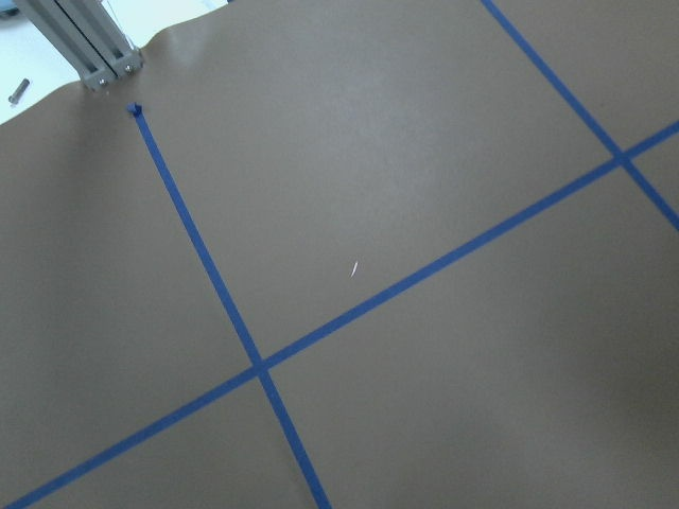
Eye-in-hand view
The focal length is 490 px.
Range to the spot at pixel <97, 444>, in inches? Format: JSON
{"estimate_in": 17.5}
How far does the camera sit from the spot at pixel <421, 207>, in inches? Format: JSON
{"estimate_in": 18.8}
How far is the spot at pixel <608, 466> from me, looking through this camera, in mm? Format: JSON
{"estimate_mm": 390}
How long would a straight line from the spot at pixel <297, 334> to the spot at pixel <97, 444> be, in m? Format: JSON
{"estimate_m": 0.207}
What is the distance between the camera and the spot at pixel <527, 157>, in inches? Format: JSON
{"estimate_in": 18.9}
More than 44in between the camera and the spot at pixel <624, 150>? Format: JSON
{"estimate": false}
